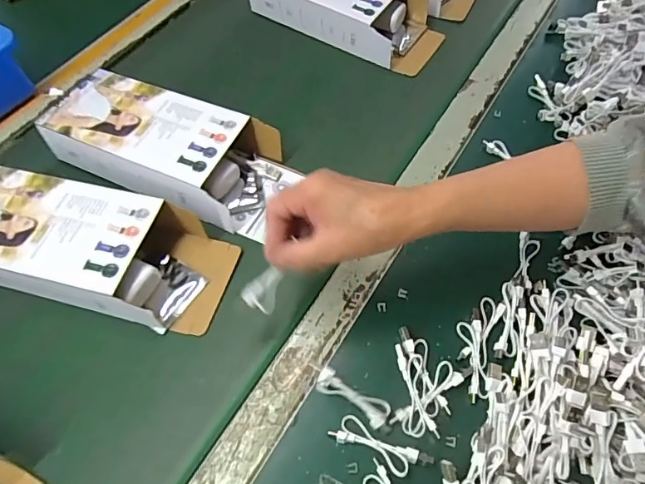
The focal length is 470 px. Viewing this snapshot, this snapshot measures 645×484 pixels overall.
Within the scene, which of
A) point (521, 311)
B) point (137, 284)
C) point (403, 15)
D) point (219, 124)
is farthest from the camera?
point (403, 15)

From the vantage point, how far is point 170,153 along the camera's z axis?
482mm

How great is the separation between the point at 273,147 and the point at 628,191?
0.347 m

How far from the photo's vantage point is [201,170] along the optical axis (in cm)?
47.2

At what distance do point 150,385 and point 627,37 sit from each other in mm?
600

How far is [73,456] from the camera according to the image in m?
0.398

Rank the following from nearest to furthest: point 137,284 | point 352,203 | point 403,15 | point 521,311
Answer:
1. point 352,203
2. point 521,311
3. point 137,284
4. point 403,15

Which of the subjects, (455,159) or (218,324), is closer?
(218,324)

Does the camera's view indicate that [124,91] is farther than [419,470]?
Yes

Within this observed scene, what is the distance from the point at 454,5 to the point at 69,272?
56.7 centimetres

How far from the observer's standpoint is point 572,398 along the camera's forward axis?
1.083ft

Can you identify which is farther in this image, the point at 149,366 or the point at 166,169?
the point at 166,169

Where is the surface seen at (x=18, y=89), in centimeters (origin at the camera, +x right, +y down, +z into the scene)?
(-34.1, -17.4, 58.3)

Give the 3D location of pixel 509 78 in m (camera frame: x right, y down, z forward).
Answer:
(0.231, -0.201, 0.550)

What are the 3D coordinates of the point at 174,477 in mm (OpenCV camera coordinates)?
(-111, 181, 380)

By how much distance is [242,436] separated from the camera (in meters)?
0.390

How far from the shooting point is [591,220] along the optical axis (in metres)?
0.355

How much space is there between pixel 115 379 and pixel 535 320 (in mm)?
367

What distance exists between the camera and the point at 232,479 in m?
0.375

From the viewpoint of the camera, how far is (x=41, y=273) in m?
0.430

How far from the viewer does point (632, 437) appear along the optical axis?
31.8 cm

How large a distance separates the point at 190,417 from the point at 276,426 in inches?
2.83

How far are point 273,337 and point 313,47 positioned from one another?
40.2 cm
